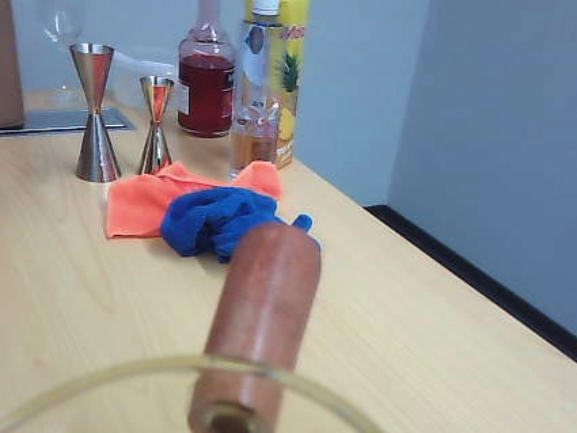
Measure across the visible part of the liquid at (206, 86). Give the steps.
Physical size: about 12.4 cm
Edges: (205, 136), (207, 55)
Apparent size = sqrt((207 - 205)^2 + (136 - 55)^2) = 81 px
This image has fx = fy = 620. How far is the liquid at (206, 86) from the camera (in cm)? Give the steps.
Depth = focal length * physical size / apparent size = 620 * 12.4 / 81 = 94.9 cm
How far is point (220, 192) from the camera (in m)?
0.678
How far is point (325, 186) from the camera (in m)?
0.890
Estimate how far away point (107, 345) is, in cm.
53.9
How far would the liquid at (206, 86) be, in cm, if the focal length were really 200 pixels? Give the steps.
Depth = focal length * physical size / apparent size = 200 * 12.4 / 81 = 30.6 cm
